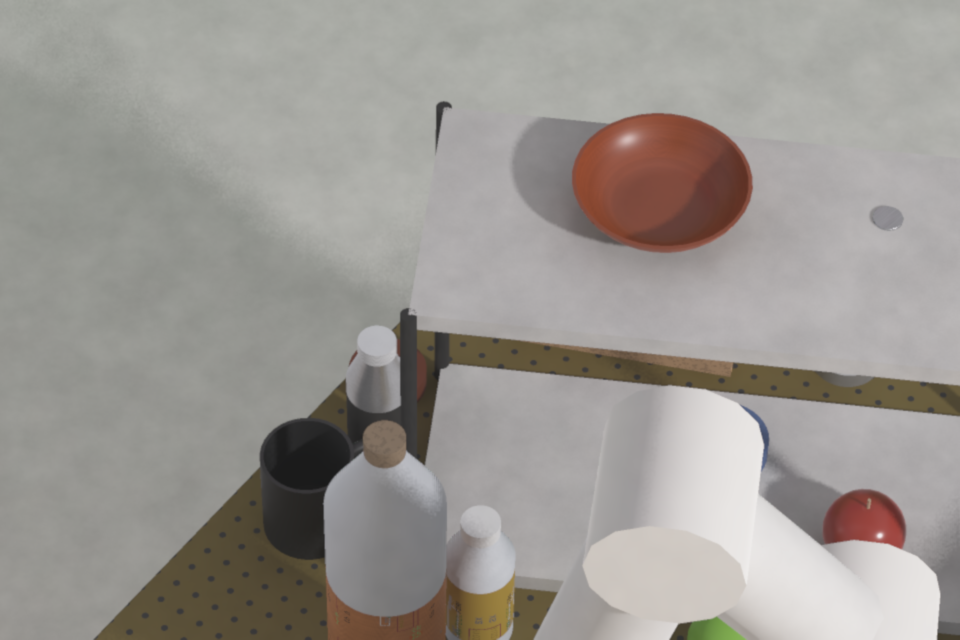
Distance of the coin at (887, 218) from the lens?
264 cm
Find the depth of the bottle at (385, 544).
255 cm
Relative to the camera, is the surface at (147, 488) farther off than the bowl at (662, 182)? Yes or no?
yes
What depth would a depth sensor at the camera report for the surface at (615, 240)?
260 cm
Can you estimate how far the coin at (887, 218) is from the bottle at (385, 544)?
44 cm
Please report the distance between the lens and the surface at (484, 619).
275 cm
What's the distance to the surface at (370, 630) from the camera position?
263 cm
